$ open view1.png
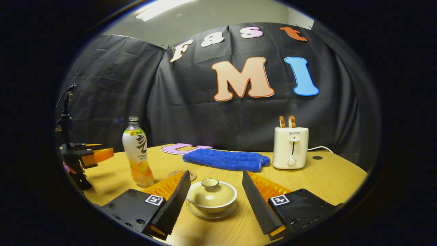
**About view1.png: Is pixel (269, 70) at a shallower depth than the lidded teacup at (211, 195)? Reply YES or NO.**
NO

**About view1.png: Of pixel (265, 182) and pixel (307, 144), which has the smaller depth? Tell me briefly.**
Pixel (265, 182).

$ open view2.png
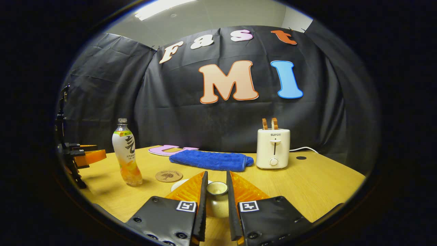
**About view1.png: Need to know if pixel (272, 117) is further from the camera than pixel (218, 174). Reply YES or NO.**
YES

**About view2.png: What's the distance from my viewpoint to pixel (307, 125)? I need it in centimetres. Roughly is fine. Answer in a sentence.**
The camera is 49 cm from pixel (307, 125).

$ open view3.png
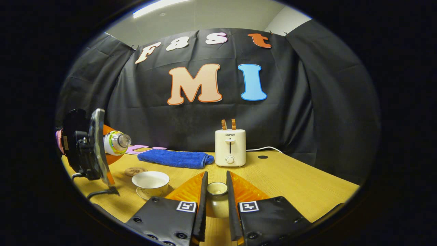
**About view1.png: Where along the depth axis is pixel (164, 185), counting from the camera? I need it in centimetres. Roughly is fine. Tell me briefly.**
Close to 10 cm.

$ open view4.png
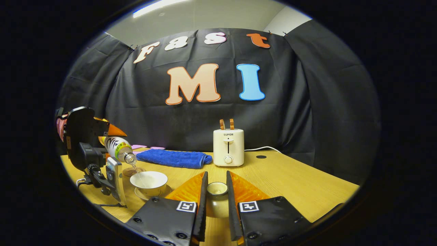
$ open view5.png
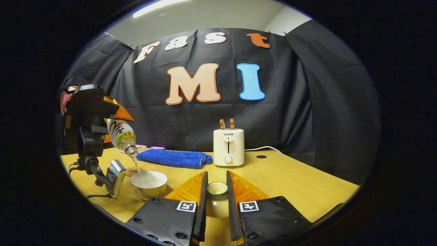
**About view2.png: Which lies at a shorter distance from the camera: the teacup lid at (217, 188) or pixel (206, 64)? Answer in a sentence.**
Pretty sure it's the teacup lid at (217, 188).

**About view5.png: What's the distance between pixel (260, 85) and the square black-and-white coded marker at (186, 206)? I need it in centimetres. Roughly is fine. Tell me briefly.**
Straight line: 74 cm.

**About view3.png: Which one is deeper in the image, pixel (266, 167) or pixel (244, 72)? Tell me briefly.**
Pixel (244, 72).

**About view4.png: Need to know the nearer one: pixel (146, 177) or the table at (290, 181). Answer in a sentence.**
It looks like pixel (146, 177) is nearer.

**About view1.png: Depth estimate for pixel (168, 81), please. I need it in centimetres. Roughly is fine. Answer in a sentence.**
It's about 93 cm away.

